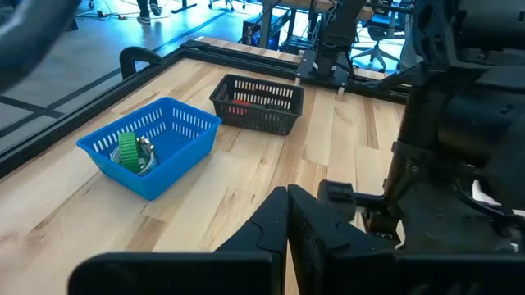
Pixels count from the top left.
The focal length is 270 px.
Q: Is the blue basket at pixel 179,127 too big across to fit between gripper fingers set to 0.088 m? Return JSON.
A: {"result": true}
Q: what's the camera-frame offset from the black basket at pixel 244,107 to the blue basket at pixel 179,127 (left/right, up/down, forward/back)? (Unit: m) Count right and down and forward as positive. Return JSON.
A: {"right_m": -0.106, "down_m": 0.033, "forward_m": -0.007}
